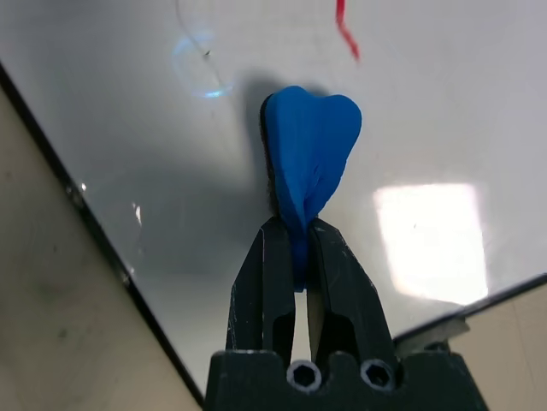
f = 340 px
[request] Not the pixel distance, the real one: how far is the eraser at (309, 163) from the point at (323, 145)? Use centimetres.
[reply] Just about 0.9cm.
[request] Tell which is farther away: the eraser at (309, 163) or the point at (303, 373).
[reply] The eraser at (309, 163) is more distant.
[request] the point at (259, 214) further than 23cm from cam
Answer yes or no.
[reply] no
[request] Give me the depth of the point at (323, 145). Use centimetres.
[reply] Around 12.1cm.
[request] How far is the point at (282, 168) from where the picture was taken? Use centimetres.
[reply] Around 11.3cm.
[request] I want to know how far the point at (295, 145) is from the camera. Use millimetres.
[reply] The camera is 116mm from the point at (295, 145).
